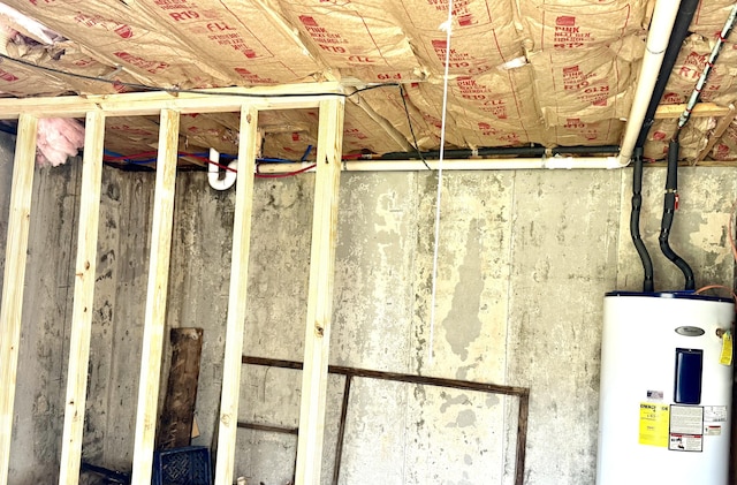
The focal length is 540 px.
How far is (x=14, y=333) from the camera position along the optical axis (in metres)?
2.39

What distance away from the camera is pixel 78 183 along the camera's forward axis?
3.35 metres

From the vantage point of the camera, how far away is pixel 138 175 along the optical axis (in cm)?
384

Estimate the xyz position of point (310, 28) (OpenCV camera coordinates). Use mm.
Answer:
(-187, -687, 1740)

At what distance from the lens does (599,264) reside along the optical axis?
3.04 metres

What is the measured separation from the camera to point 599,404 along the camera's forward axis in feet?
9.13

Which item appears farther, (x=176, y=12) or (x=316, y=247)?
(x=316, y=247)

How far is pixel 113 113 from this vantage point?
2.38m

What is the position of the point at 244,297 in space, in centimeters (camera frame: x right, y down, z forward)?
(-49, 22, 217)

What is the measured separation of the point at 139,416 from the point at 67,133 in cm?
157

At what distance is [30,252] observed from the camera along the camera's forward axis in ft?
10.0

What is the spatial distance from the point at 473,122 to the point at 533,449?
184cm

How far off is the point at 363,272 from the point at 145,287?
1612mm

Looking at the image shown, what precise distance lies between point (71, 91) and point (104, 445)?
243 cm

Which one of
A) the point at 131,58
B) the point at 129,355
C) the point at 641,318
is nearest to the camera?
the point at 131,58

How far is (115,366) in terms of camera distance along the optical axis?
12.1 feet

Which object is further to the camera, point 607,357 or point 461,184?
point 461,184

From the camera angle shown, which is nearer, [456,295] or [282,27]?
[282,27]

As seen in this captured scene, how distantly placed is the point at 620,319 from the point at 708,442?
606 mm

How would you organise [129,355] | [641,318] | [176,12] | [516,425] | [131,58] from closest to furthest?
[176,12] → [131,58] → [641,318] → [516,425] → [129,355]

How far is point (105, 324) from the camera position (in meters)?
3.62

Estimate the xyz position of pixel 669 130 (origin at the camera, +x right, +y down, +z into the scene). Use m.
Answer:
(1.40, -0.52, 2.52)

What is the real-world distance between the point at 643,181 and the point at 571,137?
0.56m
